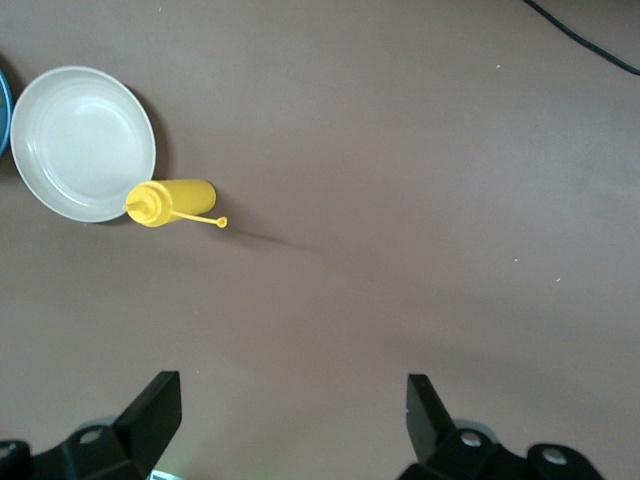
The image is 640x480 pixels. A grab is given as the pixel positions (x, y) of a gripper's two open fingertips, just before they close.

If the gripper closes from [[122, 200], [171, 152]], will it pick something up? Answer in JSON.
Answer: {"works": false, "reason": "slips"}

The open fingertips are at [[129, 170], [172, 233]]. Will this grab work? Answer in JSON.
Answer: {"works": true}

